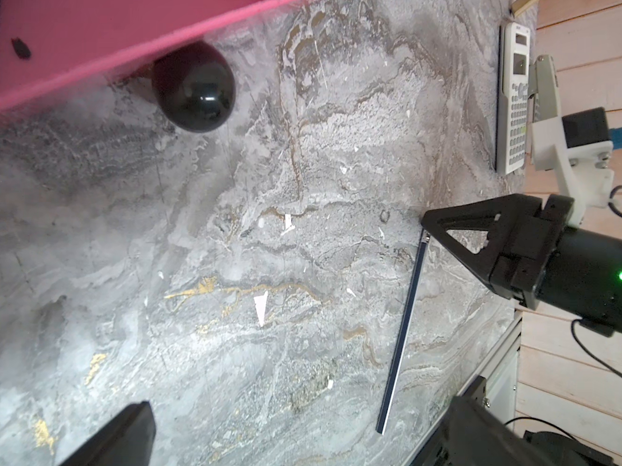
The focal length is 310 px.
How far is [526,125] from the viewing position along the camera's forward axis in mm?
450

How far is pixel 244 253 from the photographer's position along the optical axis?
0.169 meters

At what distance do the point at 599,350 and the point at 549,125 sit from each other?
1.615 ft

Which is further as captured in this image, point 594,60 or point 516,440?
point 594,60

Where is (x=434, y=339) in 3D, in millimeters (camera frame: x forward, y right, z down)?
(352, 135, 110)

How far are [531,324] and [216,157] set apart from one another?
26.47 inches

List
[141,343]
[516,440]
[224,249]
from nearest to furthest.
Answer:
1. [516,440]
2. [141,343]
3. [224,249]

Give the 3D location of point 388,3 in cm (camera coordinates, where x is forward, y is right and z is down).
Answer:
(23.2, 5.6, -15.7)

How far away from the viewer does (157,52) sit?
0.298 feet

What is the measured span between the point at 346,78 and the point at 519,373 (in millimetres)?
677

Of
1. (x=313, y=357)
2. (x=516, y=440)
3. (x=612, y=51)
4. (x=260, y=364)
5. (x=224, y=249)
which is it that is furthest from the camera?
(x=612, y=51)

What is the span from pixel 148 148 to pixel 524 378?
2.493ft

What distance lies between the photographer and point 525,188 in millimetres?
558

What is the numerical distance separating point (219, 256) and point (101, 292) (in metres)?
0.053

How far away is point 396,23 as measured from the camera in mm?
242

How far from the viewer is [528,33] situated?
0.415 meters

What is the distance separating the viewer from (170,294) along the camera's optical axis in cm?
14.3

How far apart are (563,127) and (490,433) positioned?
256mm

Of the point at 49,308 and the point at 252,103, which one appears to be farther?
the point at 252,103

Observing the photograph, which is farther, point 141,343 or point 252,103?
point 252,103

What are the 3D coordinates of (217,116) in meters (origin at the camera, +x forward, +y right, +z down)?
(0.116, -0.035, -0.041)

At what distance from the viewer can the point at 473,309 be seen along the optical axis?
429 millimetres

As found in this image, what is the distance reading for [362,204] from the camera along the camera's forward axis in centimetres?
23.7
